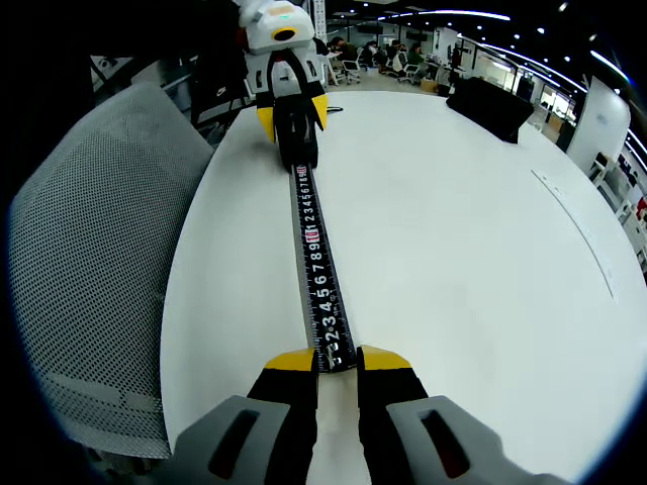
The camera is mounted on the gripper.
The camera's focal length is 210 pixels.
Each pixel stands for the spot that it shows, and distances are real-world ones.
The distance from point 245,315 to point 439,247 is 16.8 centimeters.
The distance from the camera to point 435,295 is 14.6 centimeters.
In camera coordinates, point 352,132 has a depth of 30.8 centimeters.
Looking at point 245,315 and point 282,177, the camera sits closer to point 245,315.
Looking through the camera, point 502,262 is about 15.8 centimeters away.
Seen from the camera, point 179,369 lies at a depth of 11.4 centimeters.
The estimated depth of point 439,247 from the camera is 17.2 centimeters.
